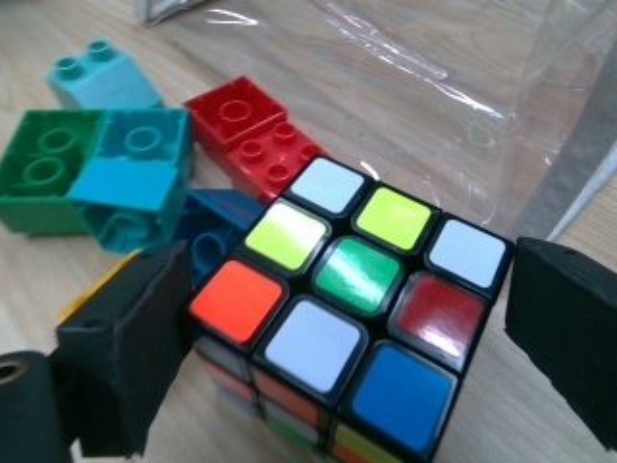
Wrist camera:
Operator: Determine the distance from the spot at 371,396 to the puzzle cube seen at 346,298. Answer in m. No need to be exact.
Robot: 0.02 m
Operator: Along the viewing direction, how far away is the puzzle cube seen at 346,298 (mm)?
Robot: 78 mm
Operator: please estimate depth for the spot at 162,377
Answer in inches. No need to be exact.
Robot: 3 in
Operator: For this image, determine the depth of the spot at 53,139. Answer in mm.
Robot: 165 mm
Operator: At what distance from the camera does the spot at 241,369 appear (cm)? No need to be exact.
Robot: 8 cm
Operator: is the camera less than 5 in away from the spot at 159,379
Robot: Yes
